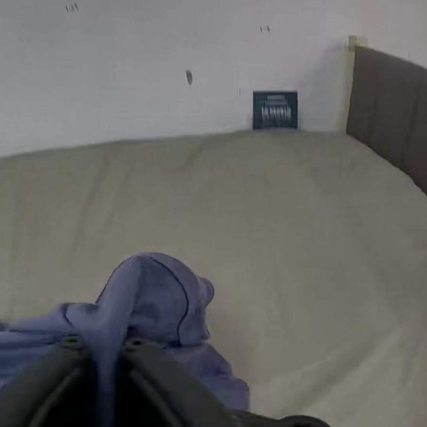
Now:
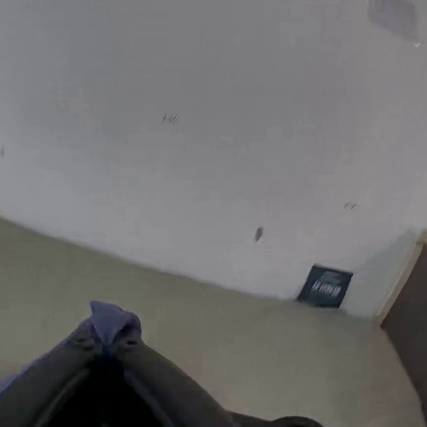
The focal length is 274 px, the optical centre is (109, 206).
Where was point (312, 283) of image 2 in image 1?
[260, 109]
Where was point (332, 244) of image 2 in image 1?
[262, 69]
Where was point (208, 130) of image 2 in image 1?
[108, 4]
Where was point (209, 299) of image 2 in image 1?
[164, 146]
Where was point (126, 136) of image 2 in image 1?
[41, 38]
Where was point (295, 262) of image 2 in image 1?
[234, 92]
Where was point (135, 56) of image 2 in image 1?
out of view
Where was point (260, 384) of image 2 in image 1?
[233, 188]
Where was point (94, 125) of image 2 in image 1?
[11, 41]
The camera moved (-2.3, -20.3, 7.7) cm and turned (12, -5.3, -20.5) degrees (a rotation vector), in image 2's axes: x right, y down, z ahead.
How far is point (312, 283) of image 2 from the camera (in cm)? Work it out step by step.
In image 1: (260, 109)
Lens distortion: too large to triangulate
Estimated depth ≈ 73.3 cm
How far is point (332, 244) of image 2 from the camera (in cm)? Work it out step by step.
In image 1: (262, 69)
Lens distortion: too large to triangulate
Estimated depth ≈ 68.0 cm
